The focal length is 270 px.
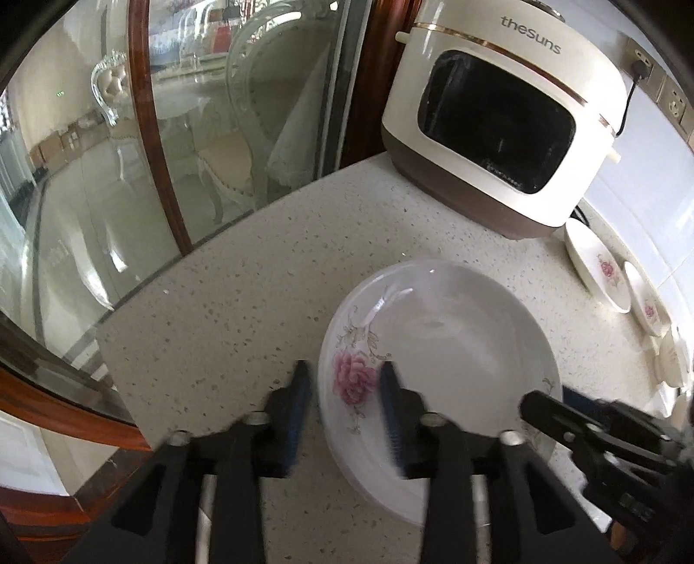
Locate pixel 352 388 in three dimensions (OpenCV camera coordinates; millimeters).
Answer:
(5, 43, 120)

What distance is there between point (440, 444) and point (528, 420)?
0.337ft

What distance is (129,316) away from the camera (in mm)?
144

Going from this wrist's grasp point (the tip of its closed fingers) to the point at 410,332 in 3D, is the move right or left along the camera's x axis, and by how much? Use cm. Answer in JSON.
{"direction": "right", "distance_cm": 4.0}

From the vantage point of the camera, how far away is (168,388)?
123mm

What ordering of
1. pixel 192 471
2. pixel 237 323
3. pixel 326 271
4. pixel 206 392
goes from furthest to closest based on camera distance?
pixel 326 271
pixel 237 323
pixel 206 392
pixel 192 471

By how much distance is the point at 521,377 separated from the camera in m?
0.139

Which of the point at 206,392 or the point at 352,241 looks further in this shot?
the point at 352,241

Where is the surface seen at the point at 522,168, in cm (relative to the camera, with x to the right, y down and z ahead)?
(14.2, -10.1, 15.9)

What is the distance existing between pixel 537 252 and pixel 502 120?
168 mm

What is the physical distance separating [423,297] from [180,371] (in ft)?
0.508

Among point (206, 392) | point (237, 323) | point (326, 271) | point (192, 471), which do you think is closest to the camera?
point (192, 471)

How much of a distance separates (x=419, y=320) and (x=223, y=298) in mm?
125

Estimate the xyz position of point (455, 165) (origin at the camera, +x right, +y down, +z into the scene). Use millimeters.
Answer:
(97, -111, 197)

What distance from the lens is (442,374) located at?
0.144 meters

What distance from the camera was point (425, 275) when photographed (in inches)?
6.15

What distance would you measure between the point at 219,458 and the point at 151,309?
5.35 inches

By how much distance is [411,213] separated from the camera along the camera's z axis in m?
0.236

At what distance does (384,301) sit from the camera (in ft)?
0.494

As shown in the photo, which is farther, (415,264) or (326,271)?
(326,271)

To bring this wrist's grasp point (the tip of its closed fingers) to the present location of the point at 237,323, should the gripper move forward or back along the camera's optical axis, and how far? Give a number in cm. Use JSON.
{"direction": "forward", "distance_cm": 2.4}

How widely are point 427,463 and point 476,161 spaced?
215mm

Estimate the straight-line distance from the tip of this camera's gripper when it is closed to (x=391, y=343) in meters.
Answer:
0.032

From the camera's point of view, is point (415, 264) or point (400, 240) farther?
point (400, 240)

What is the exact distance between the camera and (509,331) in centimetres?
15.2

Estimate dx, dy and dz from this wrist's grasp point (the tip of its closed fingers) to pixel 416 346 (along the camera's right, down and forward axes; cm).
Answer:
(4.3, -0.5, 2.0)

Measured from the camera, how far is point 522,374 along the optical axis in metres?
0.140
